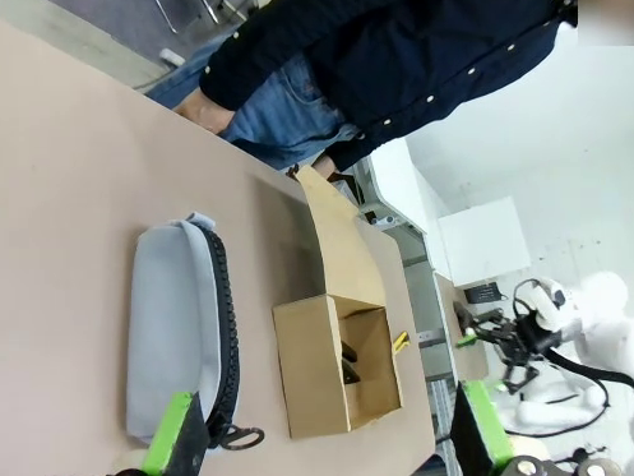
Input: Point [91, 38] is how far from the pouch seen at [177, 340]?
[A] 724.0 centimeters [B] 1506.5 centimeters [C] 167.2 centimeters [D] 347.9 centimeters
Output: [C]
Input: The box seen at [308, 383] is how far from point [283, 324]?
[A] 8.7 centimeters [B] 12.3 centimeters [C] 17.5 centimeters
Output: [A]
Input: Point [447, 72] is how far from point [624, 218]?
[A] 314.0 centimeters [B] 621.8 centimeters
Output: [A]
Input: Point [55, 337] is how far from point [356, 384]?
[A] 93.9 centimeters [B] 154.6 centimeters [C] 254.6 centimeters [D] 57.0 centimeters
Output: [D]
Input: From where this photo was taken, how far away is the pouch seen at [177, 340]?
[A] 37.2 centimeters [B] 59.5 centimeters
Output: [A]
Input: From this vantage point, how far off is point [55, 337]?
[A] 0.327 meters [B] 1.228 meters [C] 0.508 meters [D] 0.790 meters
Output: [A]
